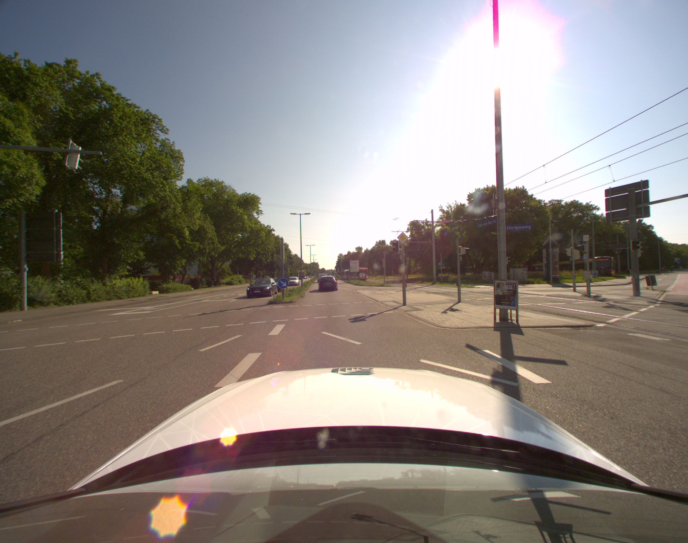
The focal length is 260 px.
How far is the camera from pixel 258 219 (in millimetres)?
50937

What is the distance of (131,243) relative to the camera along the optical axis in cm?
2214

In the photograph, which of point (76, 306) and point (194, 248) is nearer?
point (76, 306)

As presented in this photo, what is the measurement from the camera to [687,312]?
9300 millimetres

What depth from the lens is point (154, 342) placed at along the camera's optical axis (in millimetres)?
6118

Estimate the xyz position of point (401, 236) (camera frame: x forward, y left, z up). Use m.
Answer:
(12.55, -2.57, 1.64)

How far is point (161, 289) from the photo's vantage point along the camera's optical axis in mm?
28838

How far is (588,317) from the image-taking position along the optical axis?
29.0 feet

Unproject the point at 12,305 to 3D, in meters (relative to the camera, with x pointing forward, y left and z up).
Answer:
(14.16, 18.48, -1.90)

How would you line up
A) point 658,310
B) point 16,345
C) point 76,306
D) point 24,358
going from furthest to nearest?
point 76,306
point 658,310
point 16,345
point 24,358

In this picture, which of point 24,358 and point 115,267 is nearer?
point 24,358

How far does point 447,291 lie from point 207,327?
1866 centimetres

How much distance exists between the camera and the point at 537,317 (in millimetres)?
8499

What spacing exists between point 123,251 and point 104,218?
328 centimetres

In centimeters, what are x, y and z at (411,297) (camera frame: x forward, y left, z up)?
(1644, -396, -174)

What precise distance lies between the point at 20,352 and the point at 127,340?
1.90 meters

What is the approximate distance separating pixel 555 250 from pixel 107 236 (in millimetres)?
45590

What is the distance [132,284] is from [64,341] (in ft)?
68.2

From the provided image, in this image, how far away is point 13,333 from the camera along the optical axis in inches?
325

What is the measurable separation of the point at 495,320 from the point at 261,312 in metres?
8.47

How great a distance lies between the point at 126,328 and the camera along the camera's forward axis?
8296 millimetres

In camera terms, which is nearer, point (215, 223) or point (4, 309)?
point (4, 309)

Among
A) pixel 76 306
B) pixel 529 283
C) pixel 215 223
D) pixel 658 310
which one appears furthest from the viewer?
pixel 215 223
